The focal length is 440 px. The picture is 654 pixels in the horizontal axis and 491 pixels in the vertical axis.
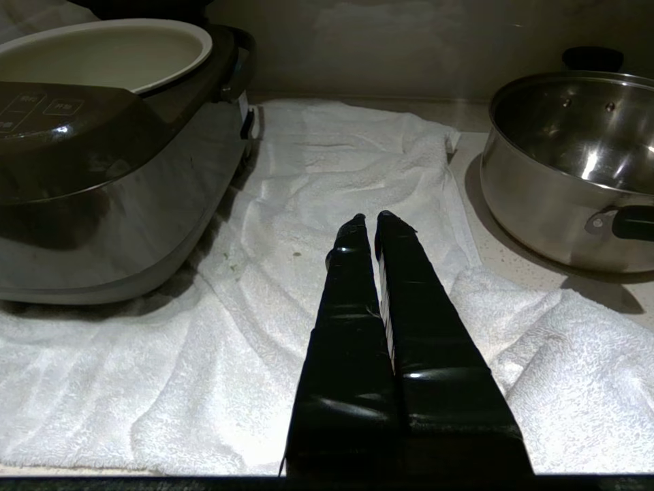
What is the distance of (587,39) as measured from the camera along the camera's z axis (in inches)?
23.51

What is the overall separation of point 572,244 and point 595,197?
6.1 cm

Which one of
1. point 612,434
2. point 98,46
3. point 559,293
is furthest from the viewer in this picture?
point 98,46

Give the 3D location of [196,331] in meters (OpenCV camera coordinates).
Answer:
(-0.116, 0.077, 0.398)

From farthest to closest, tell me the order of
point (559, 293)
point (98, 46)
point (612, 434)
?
point (98, 46) → point (559, 293) → point (612, 434)

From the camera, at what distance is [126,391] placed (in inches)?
14.11

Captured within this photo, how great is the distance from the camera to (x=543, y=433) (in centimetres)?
26.8

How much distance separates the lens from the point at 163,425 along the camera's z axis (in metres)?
0.335

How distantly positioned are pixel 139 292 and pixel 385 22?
0.488 meters

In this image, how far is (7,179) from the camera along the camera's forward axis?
0.950ft

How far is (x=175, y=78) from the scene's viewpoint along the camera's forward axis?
1.323 feet

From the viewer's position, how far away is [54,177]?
11.61 inches

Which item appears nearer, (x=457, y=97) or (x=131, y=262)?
(x=131, y=262)

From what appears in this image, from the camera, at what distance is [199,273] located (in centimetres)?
44.2

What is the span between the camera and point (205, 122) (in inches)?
15.98

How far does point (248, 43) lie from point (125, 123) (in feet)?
0.889

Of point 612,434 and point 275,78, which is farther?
point 275,78

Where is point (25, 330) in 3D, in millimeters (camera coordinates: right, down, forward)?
(-270, 76, 404)

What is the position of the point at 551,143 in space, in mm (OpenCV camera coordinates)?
(290, -132, 555)

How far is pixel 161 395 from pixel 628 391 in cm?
33.6

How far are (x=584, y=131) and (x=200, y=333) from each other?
0.516 m

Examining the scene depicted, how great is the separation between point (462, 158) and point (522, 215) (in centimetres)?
17.0

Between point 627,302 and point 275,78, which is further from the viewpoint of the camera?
point 275,78
